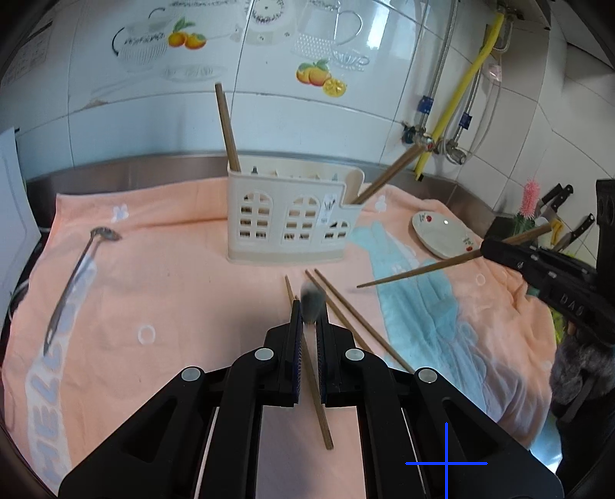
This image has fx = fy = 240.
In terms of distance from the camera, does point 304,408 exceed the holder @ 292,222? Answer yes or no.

No

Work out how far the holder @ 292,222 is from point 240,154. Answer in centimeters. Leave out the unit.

18.2

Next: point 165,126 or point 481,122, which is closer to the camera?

point 165,126

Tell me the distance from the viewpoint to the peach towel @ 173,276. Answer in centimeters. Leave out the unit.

28.8

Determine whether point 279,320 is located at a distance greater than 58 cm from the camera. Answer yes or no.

No

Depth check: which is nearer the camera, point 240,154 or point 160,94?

point 160,94

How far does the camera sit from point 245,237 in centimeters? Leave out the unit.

31.5

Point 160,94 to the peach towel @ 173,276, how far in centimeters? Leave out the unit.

29.4

